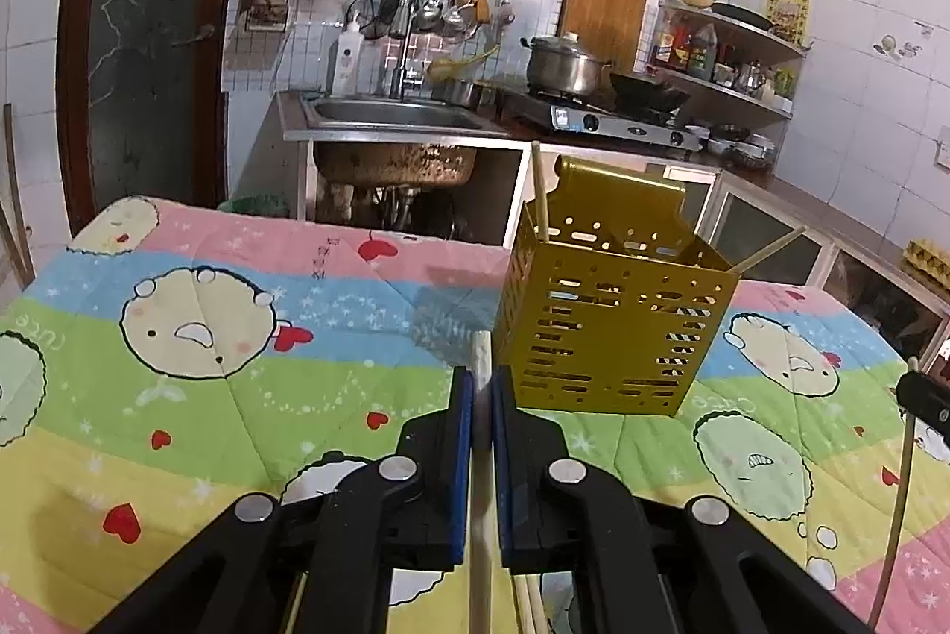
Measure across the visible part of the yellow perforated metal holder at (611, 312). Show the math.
True span ~ 18.0 cm
Opposite edges: (590, 411), (645, 176)
Span in the image = sqrt((645 - 590)**2 + (411 - 176)**2) = 241 px
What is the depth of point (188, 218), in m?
0.448
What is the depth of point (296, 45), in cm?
127.4
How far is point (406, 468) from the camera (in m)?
0.074
